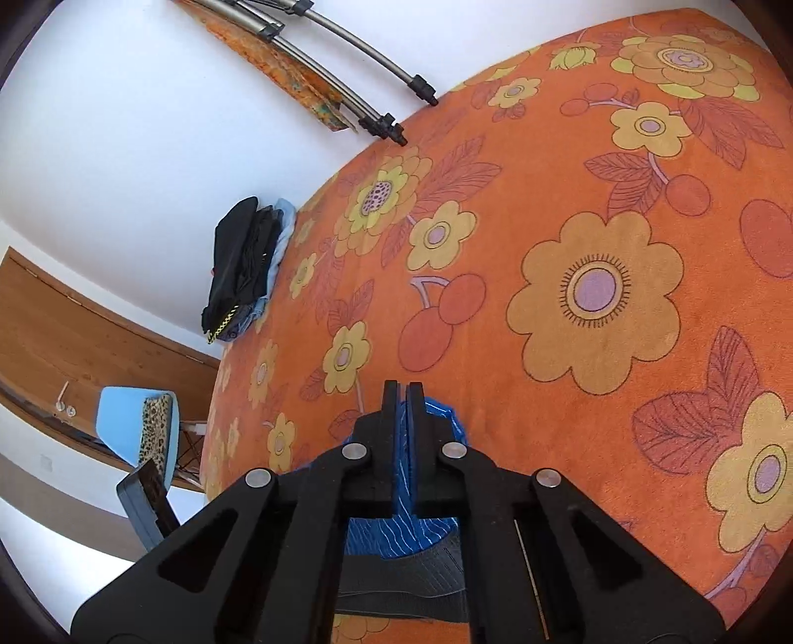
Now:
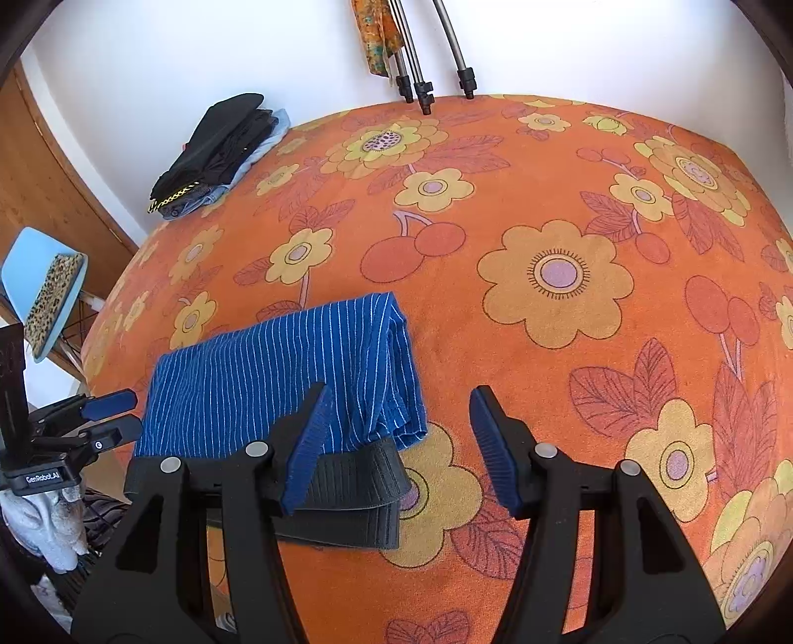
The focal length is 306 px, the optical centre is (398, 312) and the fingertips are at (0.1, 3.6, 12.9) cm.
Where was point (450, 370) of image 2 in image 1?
[507, 450]
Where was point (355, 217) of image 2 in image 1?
[379, 300]
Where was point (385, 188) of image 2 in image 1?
[395, 255]
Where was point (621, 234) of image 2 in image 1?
[648, 196]
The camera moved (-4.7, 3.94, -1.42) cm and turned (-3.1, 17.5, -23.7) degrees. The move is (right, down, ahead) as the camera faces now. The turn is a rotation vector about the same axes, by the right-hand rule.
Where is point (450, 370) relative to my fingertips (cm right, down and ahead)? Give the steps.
Match in image 1: (507, 450)
Lens distortion: large, but it mostly cancels out here
Corrected for the turn = (507, 450) rotated by (3.1, -17.5, 23.7) degrees = (354, 439)
Disparity in x = 354 - 450 = -96 px
Pixels from centre = 354 - 398 = -44 px
Depth = (focal length · move right - pixels from centre · move ahead) / disparity = (306 · (-4.7) - (-44) · (-1.42)) / (-96) = (-1438.2 - 62.48) / (-96) = -1500.68 / (-96) = 15.6 cm
Right of the camera = (x - centre x) · depth / focal length = (450 - 398) · 15.6 / 306 = 2.7 cm
Down from the camera = (y - centre y) · depth / focal length = (370 - 312) · 15.6 / 306 = 3.0 cm
From the fingertips = (right, down, depth) - fingertips = (2.7, 3.0, 15.6) - (0.1, 3.6, 12.9) = (2.6, -0.6, 2.7) cm
Between the fingers? no
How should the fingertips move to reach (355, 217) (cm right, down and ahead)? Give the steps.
Match in image 1: (379, 300)
Lens distortion: small
Corrected for the turn = (379, 300) rotated by (3.1, -17.5, 23.7) degrees = (293, 255)
Disparity in x = 293 - 355 = -62 px
Pixels from centre = 293 - 398 = -105 px
Depth = (focal length · move right - pixels from centre · move ahead) / disparity = (306 · (-4.7) - (-105) · (-1.42)) / (-62) = (-1438.2 - 149.1) / (-62) = -1587.3 / (-62) = 25.6 cm
Right of the camera ≈ -3.7 cm
Down from the camera ≈ -8.3 cm
From the fingertips = (right, down, depth) - fingertips = (-3.7, -8.3, 25.6) - (0.1, 3.6, 12.9) = (-3.8, -11.9, 12.7) cm
Between the fingers? no
